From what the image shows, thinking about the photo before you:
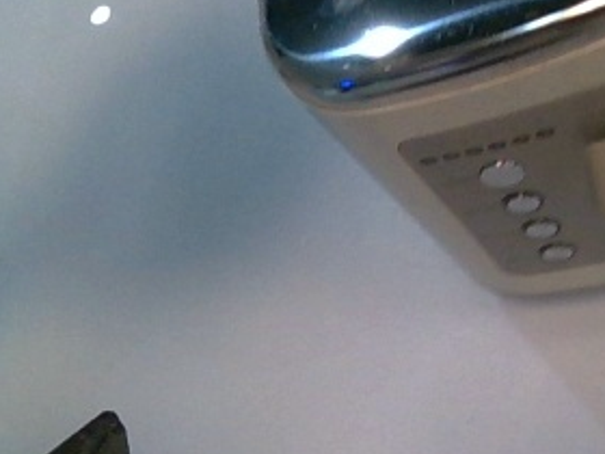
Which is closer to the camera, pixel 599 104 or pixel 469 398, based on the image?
pixel 599 104

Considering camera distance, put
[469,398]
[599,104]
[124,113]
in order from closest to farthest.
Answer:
[599,104] → [469,398] → [124,113]

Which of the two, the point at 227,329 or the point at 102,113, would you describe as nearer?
the point at 227,329

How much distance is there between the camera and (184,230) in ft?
1.749

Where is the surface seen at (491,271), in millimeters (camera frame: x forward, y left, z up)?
(344, -77, -18)

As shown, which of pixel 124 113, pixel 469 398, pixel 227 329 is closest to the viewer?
pixel 469 398

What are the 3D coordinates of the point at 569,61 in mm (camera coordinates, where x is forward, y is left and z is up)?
(225, -71, 44)

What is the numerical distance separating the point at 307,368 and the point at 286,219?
0.095 metres

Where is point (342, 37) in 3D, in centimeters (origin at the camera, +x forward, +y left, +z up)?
(25.2, -1.2, 5.5)

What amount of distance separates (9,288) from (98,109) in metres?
0.140

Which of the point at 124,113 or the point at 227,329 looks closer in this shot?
the point at 227,329

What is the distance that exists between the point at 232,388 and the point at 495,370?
14.7 cm

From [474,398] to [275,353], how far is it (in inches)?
4.61

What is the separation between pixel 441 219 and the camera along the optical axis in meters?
0.304

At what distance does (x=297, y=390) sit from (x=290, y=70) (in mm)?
214

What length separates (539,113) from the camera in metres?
0.241

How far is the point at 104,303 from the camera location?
539 mm

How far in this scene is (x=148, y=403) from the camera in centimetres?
48.4

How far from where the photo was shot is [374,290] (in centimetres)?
43.8

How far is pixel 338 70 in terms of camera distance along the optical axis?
25.1 cm

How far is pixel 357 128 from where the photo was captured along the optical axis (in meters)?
0.262

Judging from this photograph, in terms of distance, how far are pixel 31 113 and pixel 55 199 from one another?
9.9cm

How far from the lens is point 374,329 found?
16.79 inches
